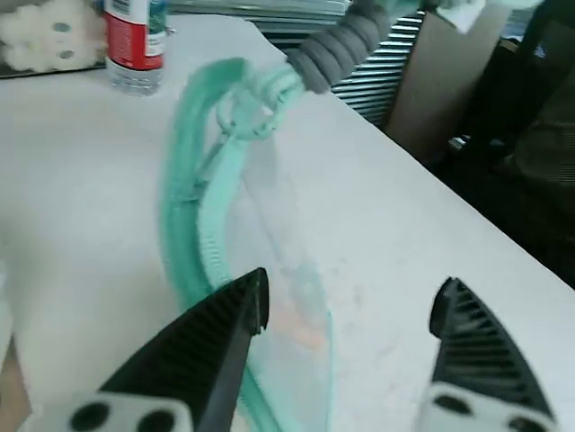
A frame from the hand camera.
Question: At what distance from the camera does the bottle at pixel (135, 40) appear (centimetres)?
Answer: 42.1

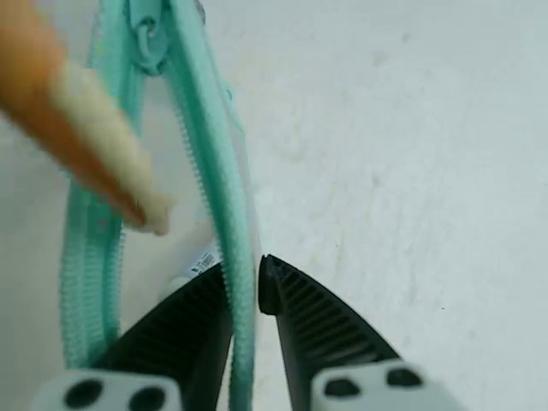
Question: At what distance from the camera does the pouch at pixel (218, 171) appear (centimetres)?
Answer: 10.6

